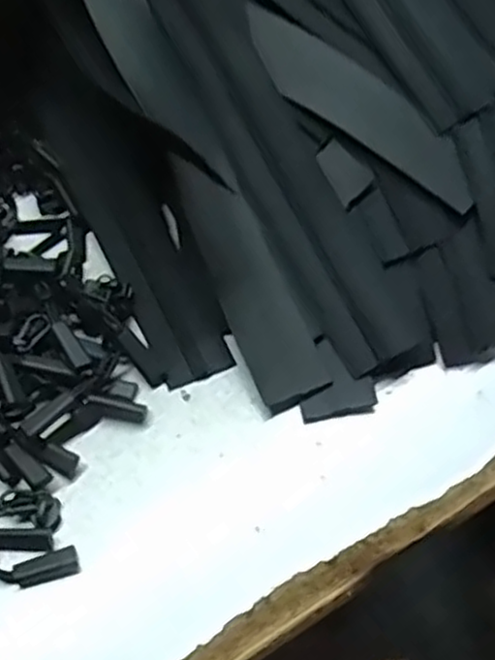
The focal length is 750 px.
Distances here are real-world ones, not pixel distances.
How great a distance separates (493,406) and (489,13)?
0.598 ft

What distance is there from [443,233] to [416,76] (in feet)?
0.238

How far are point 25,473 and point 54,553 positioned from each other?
0.110 ft

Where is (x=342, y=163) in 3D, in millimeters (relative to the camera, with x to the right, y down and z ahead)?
(40, -70, 333)

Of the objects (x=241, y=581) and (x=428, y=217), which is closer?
(x=241, y=581)

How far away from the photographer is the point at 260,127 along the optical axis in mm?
342

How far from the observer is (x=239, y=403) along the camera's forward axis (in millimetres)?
307

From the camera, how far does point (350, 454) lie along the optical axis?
29.2 centimetres

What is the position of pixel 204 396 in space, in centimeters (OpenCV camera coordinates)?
(-1.8, 2.8, 30.9)

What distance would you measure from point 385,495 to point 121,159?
19.5 centimetres

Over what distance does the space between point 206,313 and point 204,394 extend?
0.039 metres

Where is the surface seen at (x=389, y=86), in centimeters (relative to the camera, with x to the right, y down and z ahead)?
(6.1, -10.4, 34.1)

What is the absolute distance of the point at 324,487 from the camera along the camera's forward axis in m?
0.284

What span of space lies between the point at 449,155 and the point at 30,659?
26.4 cm

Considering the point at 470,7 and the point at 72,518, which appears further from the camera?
the point at 470,7

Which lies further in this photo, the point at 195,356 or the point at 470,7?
the point at 470,7

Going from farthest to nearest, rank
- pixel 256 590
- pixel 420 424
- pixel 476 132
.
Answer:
1. pixel 476 132
2. pixel 420 424
3. pixel 256 590

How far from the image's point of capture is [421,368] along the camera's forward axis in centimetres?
31.4

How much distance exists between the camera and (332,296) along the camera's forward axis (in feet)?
1.047

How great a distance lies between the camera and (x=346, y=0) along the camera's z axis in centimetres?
35.6

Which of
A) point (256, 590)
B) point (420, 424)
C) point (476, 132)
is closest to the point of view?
point (256, 590)

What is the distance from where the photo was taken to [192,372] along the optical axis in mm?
314

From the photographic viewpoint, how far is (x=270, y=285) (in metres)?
0.321
